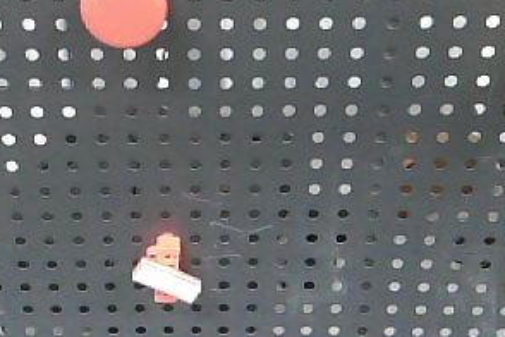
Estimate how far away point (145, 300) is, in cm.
47.7
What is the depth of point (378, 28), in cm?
40.3
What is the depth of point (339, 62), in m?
0.411
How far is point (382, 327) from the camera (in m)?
0.485
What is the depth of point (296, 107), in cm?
42.4
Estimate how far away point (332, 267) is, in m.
0.467
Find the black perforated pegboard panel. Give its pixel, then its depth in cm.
(347, 86), 41.8 cm
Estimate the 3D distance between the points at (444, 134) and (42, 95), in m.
0.204
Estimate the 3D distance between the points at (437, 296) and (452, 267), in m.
0.023
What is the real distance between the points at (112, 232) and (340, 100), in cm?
14.2
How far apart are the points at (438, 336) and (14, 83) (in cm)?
28.0
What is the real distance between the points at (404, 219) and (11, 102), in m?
0.215
